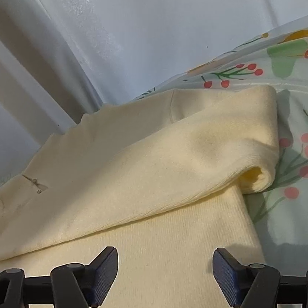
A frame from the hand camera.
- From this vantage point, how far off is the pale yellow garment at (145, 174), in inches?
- around 10.8 in
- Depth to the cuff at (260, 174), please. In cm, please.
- around 19.6 cm
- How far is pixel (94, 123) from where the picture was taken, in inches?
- around 16.1 in
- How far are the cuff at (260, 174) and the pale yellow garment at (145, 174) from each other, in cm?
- around 11.7 cm
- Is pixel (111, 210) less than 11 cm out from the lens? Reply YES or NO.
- NO
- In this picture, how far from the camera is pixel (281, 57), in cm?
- around 30.3 cm
